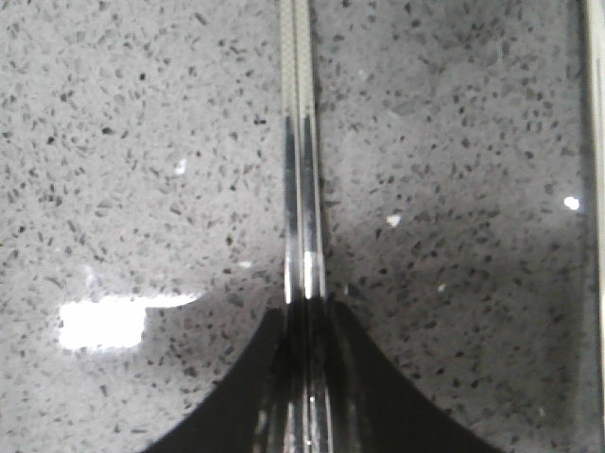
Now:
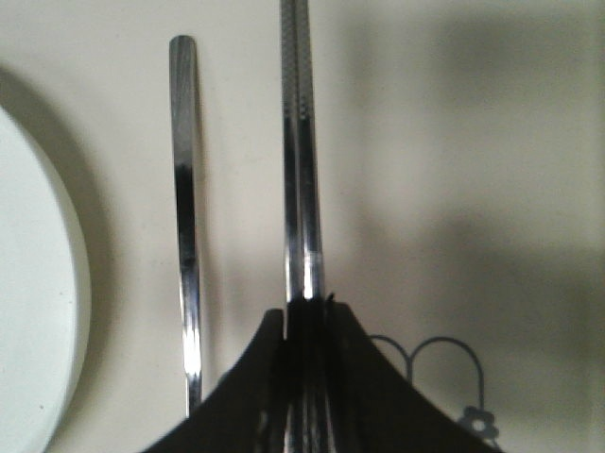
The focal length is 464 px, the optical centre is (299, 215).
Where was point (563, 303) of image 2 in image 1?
out of view
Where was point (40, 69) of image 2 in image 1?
out of view
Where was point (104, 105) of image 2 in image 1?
out of view
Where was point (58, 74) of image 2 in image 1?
out of view
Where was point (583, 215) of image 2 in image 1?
out of view
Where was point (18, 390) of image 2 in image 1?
out of view
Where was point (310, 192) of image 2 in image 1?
moved
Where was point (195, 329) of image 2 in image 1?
out of view
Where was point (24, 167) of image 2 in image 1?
out of view
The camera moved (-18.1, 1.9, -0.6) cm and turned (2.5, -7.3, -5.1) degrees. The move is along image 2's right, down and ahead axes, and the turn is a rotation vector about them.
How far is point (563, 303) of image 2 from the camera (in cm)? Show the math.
In image 1: out of view, so can't triangulate
Depth by eye ≈ 14.7 cm
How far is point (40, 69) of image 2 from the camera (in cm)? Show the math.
In image 1: out of view, so can't triangulate
Depth by eye ≈ 17.8 cm
